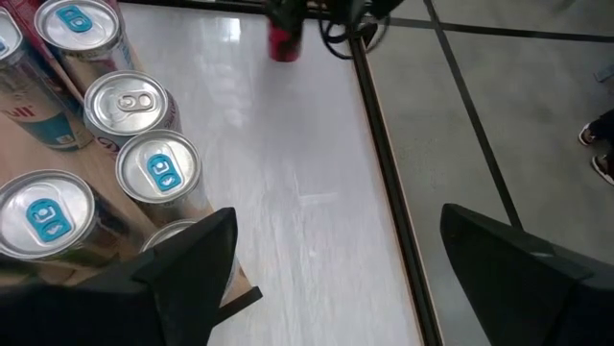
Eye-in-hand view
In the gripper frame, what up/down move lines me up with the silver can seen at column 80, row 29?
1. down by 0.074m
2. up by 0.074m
2

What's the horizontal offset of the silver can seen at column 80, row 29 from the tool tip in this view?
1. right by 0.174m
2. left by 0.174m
2

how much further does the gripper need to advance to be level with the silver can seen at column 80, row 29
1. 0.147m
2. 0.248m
1

